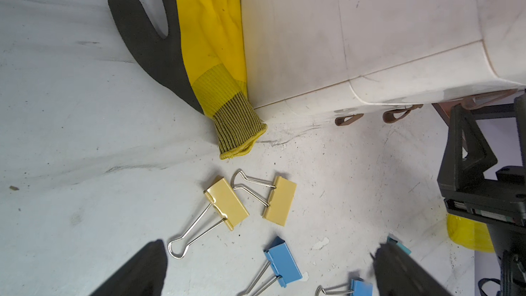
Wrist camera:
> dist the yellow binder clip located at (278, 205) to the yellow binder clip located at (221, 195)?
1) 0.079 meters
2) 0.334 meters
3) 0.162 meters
1)
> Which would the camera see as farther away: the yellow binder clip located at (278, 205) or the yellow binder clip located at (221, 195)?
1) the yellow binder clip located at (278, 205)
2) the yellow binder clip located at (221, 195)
1)
